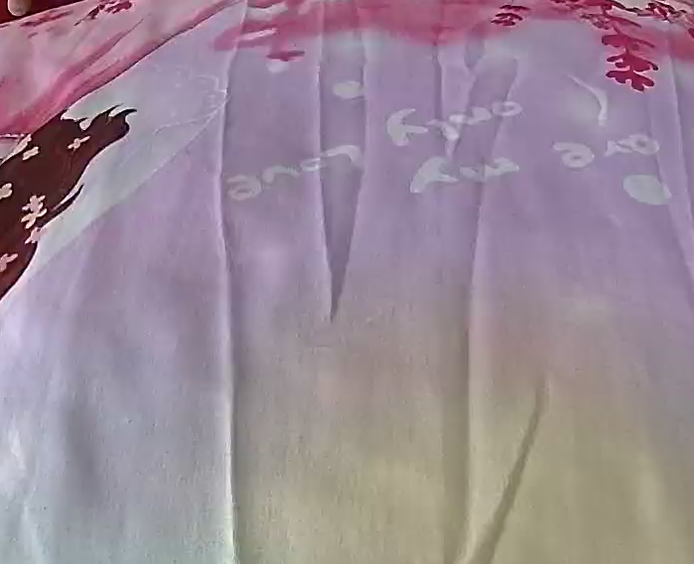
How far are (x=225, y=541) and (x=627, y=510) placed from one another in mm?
100

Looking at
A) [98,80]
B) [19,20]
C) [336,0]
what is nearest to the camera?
[98,80]

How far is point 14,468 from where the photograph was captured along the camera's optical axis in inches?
6.01

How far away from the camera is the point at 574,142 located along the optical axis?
0.23 metres

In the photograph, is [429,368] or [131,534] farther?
[429,368]

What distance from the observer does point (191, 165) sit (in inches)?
9.19

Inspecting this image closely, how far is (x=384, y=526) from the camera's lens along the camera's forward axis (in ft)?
0.44

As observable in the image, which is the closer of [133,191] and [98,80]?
[133,191]

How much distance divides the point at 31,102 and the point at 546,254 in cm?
28.5

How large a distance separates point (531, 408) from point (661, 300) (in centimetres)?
6.1

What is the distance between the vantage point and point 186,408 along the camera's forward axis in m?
0.16

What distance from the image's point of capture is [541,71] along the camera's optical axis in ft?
0.88

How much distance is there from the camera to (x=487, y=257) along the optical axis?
18.9 cm

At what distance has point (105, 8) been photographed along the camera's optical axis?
1.297ft

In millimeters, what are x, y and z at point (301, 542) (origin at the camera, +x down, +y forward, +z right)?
(61, 134, -11)

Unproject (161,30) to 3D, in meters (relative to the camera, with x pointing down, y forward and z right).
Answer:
(-0.159, 0.341, -0.111)

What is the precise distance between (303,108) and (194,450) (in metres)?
0.16

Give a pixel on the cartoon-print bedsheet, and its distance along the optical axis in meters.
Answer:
[251,323], 0.179 meters
